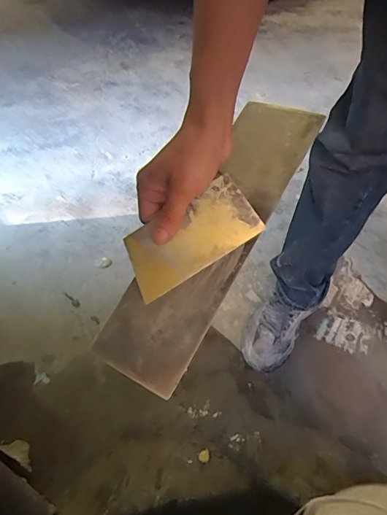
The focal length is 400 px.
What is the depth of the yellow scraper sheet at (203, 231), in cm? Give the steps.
Endpoints: (134, 277), (248, 201)
Physical size ~ 13.8 cm
Size in the image = sqrt((248 - 134)**2 + (277 - 201)**2) = 137 px
Distance = focal length * physical size / size in the image = 400 * 13.8 / 137 = 40.3 cm
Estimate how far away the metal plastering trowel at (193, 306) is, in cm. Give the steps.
Endpoints: (289, 107), (128, 376)
Physical size ~ 32.6 cm
Size in the image = sqrt((289 - 128)**2 + (376 - 107)**2) = 313 px
Distance = focal length * physical size / size in the image = 400 * 32.6 / 313 = 41.7 cm
